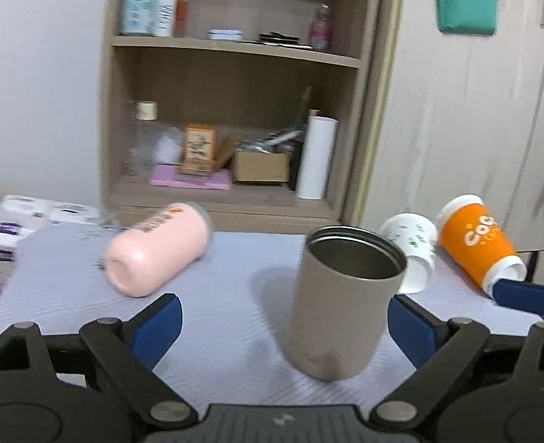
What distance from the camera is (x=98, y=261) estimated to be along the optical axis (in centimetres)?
38.2

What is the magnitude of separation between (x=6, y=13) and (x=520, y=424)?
1266mm

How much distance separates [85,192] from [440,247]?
0.99 meters

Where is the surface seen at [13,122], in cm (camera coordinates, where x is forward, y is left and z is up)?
(94.2, 78.5, 29.0)

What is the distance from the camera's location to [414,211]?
29.64 inches

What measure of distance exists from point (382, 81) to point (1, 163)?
111.7 centimetres

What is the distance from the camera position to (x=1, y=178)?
1.01 meters

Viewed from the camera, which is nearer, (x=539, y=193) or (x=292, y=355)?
(x=292, y=355)

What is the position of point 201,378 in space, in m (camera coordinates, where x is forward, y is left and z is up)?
(0.271, 0.053, -0.119)

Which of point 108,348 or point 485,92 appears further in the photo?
point 485,92

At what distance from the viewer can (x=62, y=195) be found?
1071 millimetres

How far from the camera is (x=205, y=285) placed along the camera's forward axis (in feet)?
1.24

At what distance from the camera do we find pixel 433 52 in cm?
61.0

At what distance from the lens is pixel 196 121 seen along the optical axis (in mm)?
948

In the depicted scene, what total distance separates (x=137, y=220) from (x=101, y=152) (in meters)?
0.15

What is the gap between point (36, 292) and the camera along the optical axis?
31.7cm

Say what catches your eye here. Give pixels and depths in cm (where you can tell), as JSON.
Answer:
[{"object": "orange paper cup", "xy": [480, 244], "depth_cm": 42.7}, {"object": "wardrobe", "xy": [509, 97], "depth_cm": 66.0}, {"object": "grey metal cup", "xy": [341, 304], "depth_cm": 24.7}, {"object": "pink tumbler", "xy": [160, 249], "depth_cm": 33.9}, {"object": "white paper cup", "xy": [413, 252]}, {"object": "cloth-covered table", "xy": [225, 346], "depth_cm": 30.7}]

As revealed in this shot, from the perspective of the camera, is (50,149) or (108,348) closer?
(108,348)
